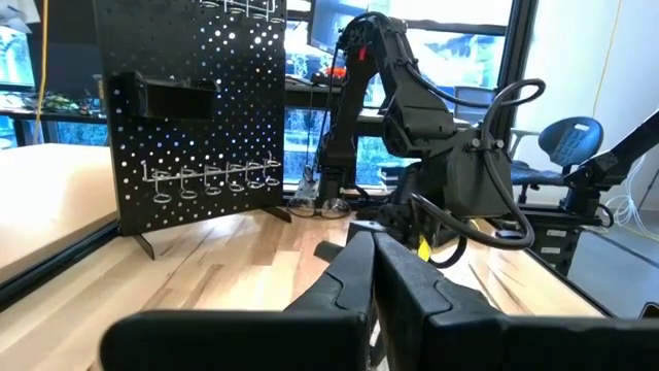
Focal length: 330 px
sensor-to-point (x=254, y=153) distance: 61.5 cm
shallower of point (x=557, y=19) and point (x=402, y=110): Point (x=402, y=110)
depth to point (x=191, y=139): 53.5 cm
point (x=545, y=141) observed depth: 229.5 cm
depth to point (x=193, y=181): 55.1 cm
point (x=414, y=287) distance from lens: 6.8 cm
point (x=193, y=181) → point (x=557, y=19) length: 339.5 cm
